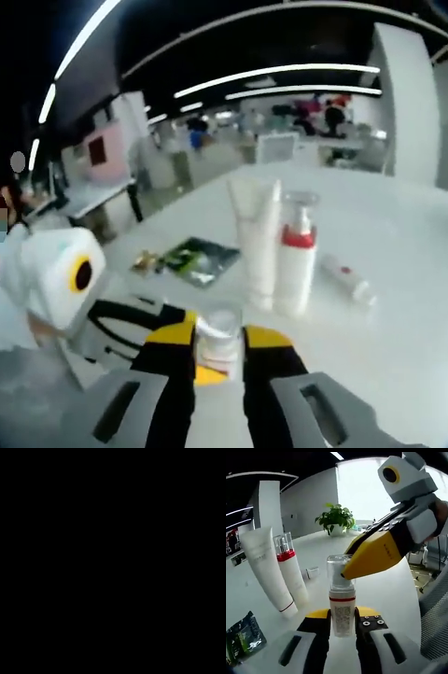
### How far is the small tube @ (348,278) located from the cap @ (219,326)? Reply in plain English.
The segment joining the small tube @ (348,278) and the cap @ (219,326) has a length of 23.8cm.

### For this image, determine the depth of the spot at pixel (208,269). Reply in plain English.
The z-distance from the camera to the spot at pixel (208,269) is 35.9cm.

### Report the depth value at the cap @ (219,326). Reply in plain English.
The cap @ (219,326) is at a depth of 10.8cm.

